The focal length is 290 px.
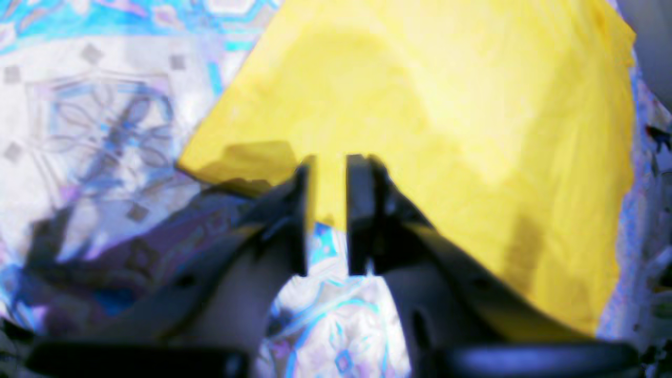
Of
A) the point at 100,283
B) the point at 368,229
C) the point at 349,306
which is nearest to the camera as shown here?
the point at 368,229

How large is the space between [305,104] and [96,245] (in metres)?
0.14

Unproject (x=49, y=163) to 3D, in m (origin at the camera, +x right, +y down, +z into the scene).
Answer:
(-0.132, -0.013, 0.126)

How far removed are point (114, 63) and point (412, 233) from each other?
16.5 centimetres

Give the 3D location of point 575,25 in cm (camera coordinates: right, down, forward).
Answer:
(37.0, -26.4, 44.6)

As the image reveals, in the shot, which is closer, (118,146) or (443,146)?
(118,146)

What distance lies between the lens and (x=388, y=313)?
229 millimetres

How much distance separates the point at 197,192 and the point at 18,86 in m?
0.09

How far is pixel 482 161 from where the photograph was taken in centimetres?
30.8

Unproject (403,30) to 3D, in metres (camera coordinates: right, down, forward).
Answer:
(0.053, -0.138, 0.243)

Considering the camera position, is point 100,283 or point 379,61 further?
point 379,61

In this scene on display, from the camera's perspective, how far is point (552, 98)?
0.40 metres

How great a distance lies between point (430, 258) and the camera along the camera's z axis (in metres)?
0.07

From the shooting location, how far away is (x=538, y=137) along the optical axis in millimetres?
377

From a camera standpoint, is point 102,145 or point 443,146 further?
point 443,146

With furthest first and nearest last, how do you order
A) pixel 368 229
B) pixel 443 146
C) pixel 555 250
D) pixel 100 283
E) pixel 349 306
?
pixel 555 250 → pixel 443 146 → pixel 349 306 → pixel 100 283 → pixel 368 229

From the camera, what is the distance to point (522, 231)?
35.2cm

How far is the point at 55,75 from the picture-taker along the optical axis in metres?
0.13

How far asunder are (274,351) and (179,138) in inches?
5.48

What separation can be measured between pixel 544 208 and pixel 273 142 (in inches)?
15.09

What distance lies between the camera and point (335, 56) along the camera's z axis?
206mm
